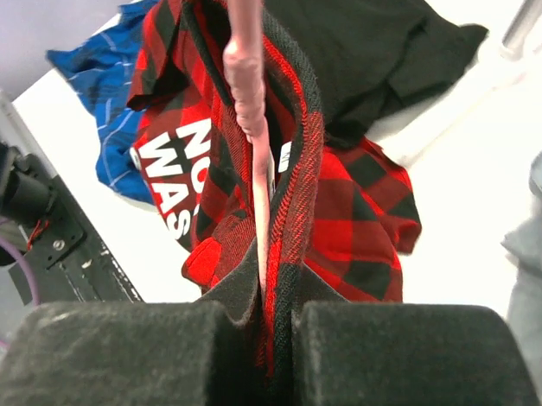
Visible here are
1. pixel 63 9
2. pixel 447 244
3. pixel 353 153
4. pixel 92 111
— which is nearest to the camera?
pixel 447 244

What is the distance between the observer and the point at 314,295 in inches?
3.24

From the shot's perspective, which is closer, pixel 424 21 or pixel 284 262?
pixel 284 262

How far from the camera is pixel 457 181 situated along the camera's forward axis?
1.232ft

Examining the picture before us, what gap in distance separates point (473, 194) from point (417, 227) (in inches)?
3.09

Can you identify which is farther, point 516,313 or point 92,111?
point 92,111

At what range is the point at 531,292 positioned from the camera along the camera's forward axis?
1.034 feet

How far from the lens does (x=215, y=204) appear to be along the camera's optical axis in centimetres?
24.2

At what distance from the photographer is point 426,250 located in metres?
0.357

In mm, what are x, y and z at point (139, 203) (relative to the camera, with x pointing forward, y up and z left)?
(467, -1, 180)

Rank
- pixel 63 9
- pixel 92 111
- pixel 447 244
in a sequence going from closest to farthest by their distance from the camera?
1. pixel 447 244
2. pixel 92 111
3. pixel 63 9

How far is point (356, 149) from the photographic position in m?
0.417

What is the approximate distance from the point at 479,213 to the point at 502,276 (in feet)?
0.224

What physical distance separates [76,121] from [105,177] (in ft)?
0.606

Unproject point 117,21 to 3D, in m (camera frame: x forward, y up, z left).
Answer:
(0.645, 0.346, 0.292)

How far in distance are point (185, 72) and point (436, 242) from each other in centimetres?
31.3

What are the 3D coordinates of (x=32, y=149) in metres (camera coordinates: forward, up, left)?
(0.557, 0.089, 0.392)

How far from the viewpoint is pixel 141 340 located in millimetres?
32

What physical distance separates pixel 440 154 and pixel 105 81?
50.5cm

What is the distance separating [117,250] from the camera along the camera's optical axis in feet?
1.469

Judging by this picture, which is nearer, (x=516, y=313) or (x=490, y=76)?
(x=516, y=313)

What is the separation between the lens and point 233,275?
3.90 inches

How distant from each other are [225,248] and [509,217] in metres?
0.323
